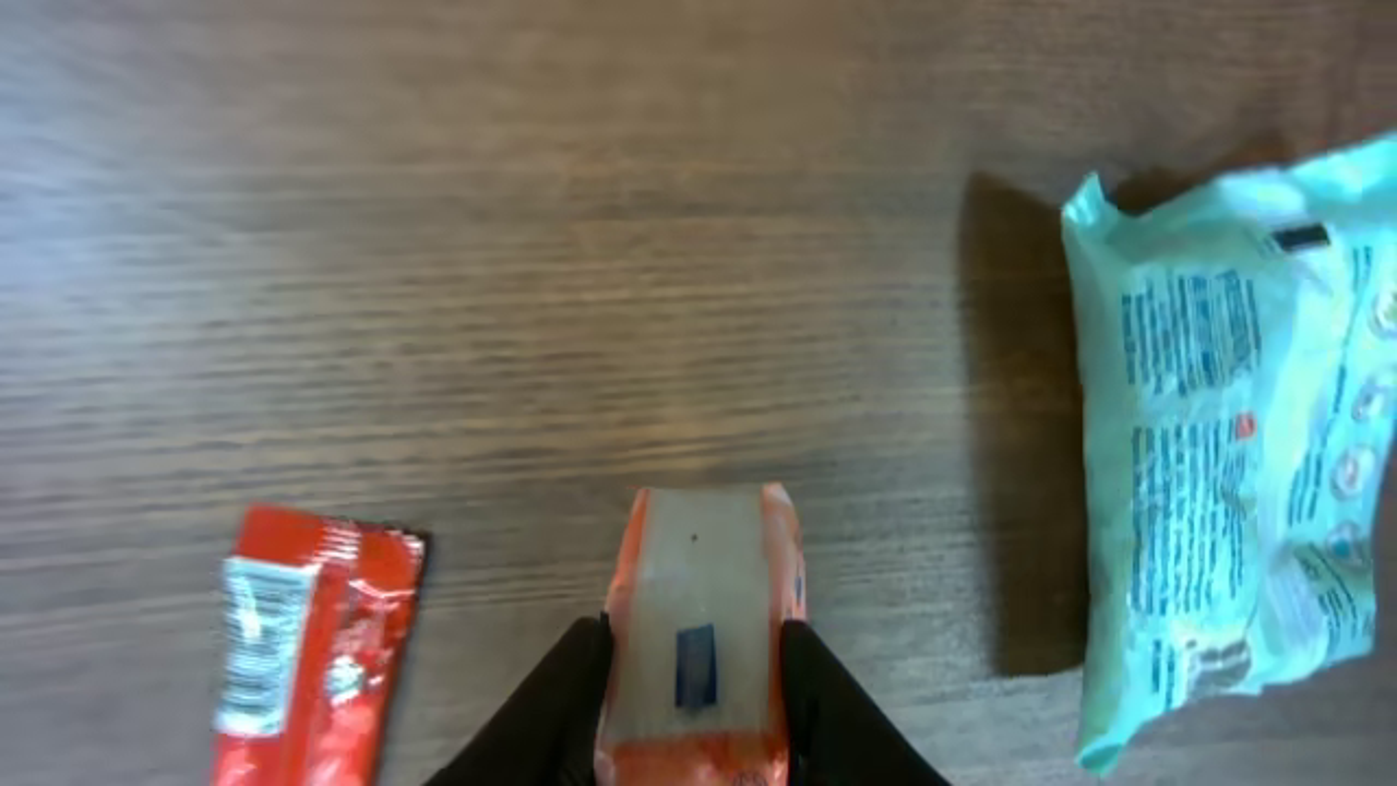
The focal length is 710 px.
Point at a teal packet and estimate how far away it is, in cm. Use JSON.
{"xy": [1234, 284], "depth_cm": 13.4}
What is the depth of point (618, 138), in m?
0.136
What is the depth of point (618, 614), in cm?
9.1
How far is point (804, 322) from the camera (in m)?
0.150
